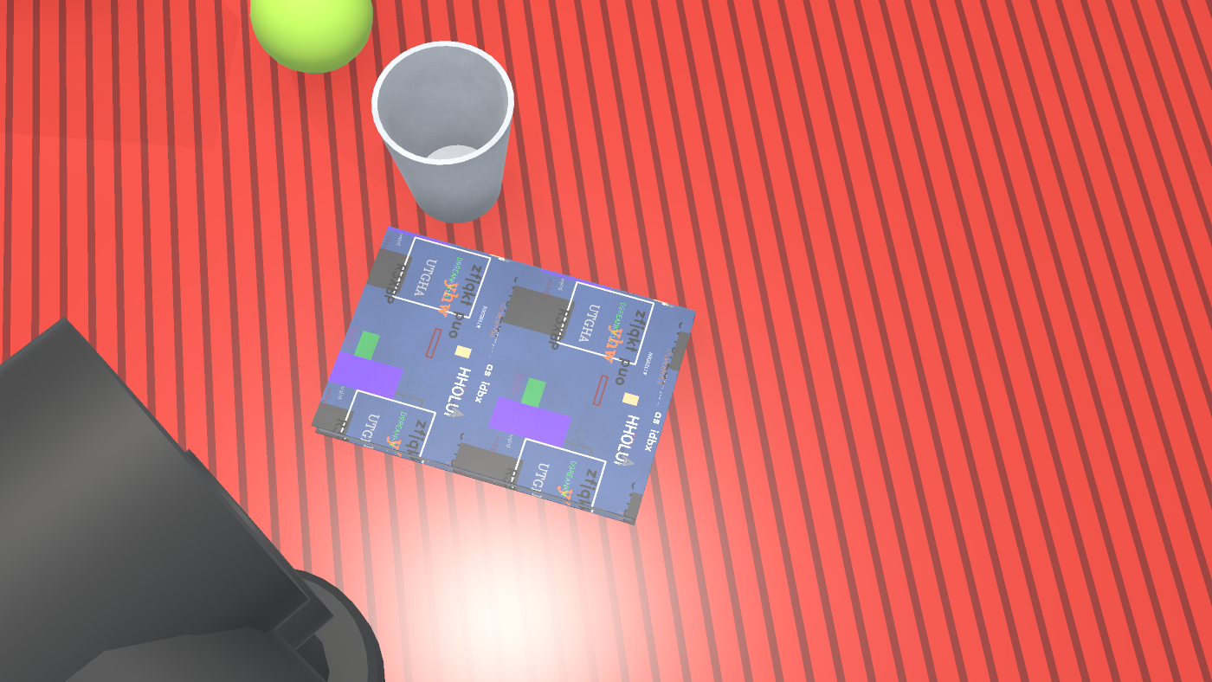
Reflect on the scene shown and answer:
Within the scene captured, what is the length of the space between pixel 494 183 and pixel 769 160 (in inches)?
6.35

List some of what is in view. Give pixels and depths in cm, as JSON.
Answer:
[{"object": "cup", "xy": [447, 123], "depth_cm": 77.1}]

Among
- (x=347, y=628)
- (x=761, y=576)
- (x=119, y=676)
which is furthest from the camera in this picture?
(x=761, y=576)

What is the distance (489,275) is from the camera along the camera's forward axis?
75.1 cm

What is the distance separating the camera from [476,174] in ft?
2.34

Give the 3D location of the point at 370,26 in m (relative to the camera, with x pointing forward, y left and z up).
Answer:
(0.789, 0.134, 0.179)

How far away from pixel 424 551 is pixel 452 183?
0.621 feet

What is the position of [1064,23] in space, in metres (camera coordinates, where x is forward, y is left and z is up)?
(0.832, -0.275, 0.190)

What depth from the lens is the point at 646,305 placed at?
746 mm

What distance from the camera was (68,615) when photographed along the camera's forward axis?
258 millimetres

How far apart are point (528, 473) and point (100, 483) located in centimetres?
45.6

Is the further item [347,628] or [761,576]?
[761,576]

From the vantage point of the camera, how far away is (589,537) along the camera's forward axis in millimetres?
713

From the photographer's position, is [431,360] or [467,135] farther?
[467,135]

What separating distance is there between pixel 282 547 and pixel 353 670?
0.09 metres

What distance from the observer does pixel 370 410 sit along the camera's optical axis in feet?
2.37

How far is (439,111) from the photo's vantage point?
2.495 feet

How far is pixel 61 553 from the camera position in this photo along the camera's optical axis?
0.26 metres
